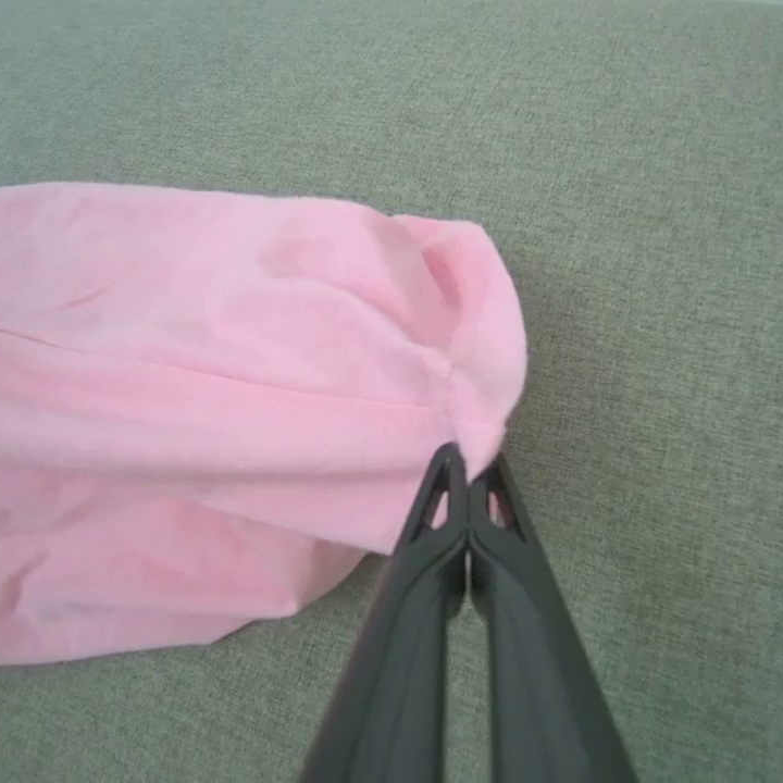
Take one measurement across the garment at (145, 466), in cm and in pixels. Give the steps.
Real size ≈ 15.5 cm
Edges: (114, 185), (165, 646)
Size in pixels = √((165 − 114)² + (646 − 185)²) = 464 px
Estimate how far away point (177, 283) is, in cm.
16.2
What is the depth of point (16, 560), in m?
0.16
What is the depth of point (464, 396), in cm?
11.5
